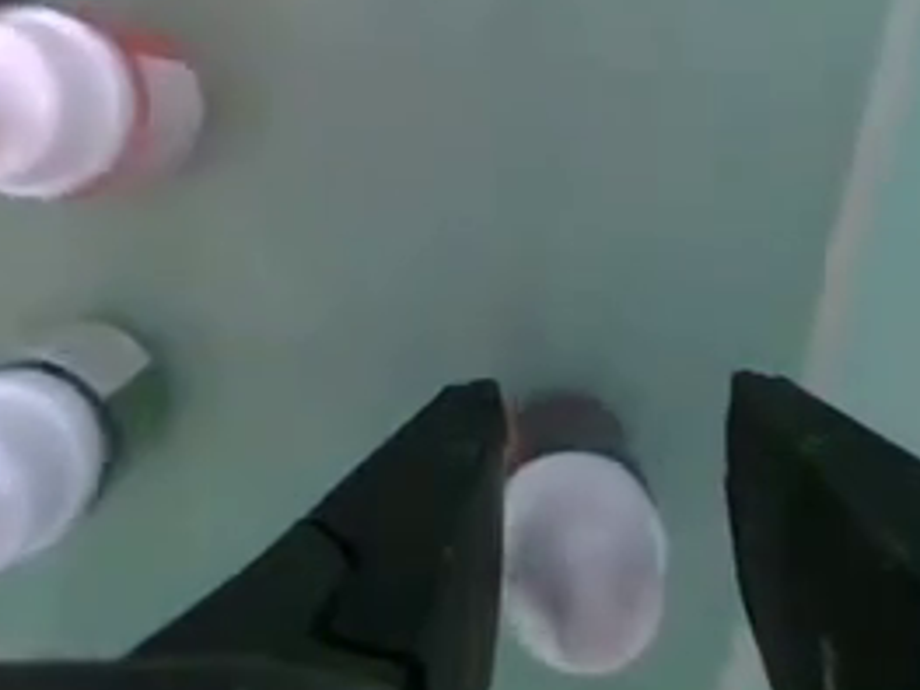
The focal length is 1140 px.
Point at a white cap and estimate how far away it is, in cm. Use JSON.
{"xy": [585, 541], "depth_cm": 10.6}
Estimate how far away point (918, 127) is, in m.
0.143
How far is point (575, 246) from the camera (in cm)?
14.7
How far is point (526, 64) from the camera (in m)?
0.145
